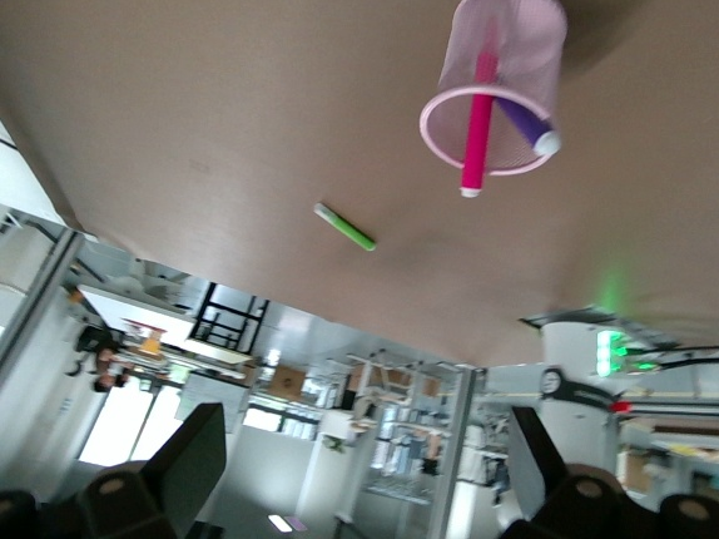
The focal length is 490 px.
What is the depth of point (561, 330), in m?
0.871
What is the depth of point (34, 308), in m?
1.118
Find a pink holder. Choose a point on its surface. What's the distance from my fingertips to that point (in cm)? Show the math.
Where the fingertips would meet: pixel (371, 416), depth ≈ 16.4 cm
Pink holder: pixel (507, 31), depth ≈ 30.5 cm
Forward = object depth − fingertip depth = 30.5 − 16.4 = 14.1 cm
Right of the fingertips ≈ 7.7 cm
Down from the fingertips ≈ -19.1 cm
Straight-line distance = √(forward² + right² + down²) = √(14.1² + 7.7² + (-19.1)²) = 25.0 cm
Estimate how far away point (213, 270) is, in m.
1.195
